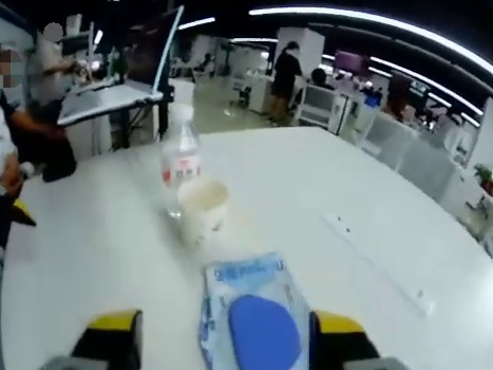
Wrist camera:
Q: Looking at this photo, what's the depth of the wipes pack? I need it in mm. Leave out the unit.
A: 235
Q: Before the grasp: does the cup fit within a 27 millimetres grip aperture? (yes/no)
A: no
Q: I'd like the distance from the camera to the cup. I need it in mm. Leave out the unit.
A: 284
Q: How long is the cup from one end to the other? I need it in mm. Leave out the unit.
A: 93
